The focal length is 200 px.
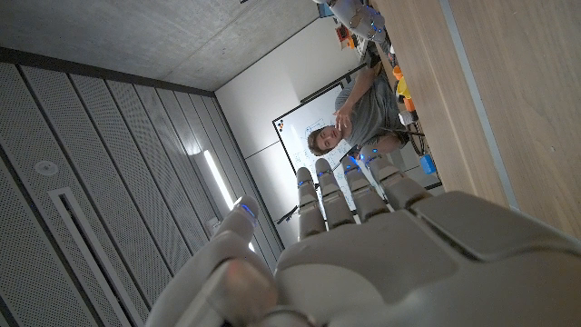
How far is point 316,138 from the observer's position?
4.371 feet

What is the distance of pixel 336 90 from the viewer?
5.902 ft

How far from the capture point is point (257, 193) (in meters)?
2.636
